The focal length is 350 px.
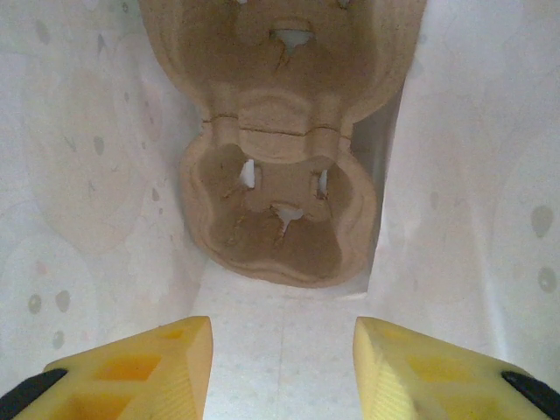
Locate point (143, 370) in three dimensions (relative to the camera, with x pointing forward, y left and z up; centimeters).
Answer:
(7.1, 2.8, -3.3)

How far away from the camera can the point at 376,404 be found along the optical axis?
0.240ft

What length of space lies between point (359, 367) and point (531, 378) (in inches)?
1.47

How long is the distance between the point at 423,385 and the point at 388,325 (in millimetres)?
25

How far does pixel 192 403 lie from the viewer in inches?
3.03

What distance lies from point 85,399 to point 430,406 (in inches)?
2.28

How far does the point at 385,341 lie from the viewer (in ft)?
0.25

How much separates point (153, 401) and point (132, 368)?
2.0 centimetres

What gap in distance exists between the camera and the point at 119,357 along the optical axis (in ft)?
0.23

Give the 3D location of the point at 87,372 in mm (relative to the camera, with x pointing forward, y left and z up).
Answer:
(63, 35, -30)

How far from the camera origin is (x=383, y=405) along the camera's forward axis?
6.9 centimetres

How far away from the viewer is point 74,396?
0.06m

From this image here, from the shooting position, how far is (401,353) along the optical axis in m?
0.07

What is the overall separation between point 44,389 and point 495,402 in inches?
3.01

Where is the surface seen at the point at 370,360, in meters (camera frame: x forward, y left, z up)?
(0.077, -0.021, -0.034)

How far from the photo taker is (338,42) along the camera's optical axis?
152mm

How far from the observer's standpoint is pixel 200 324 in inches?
3.31

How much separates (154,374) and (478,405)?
0.190 feet
